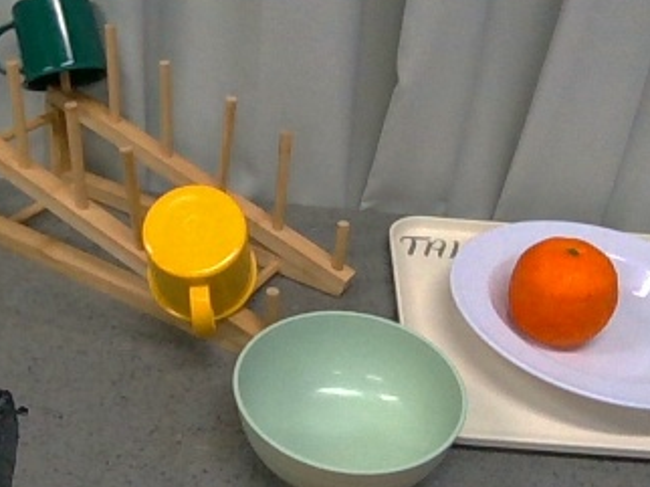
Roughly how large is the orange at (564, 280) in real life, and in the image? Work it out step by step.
Real span ≈ 8.0 cm
Endpoints: (564, 237), (564, 348)
Apparent span = 348 - 237 = 111 px
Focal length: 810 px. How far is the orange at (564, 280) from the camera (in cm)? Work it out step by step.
Distance = focal length * real span / apparent span = 810 * 8.0 / 111 = 58.4 cm
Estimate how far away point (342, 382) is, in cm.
53.3
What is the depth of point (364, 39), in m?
0.691
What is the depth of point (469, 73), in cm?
68.3
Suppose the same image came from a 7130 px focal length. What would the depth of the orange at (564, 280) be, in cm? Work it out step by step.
Distance = focal length * real span / apparent span = 7130 * 8.0 / 111 = 513.9 cm
